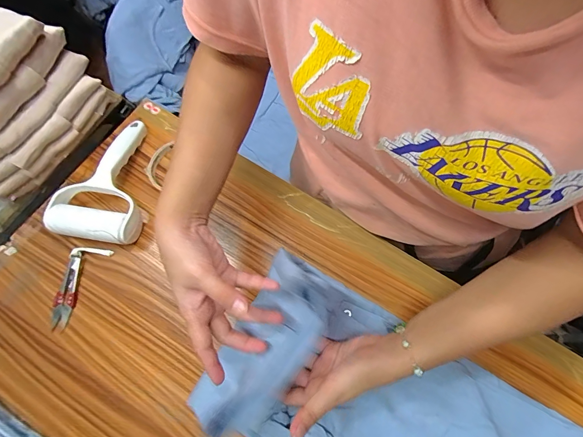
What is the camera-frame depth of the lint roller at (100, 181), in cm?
47.1
